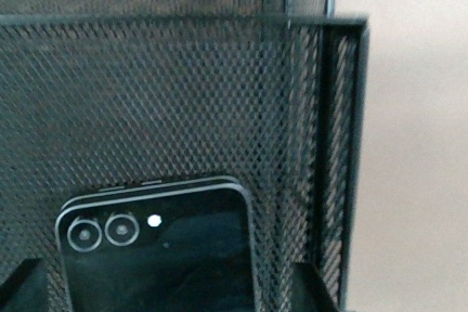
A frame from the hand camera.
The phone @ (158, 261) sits 0.007m from the gripper's fingertips.
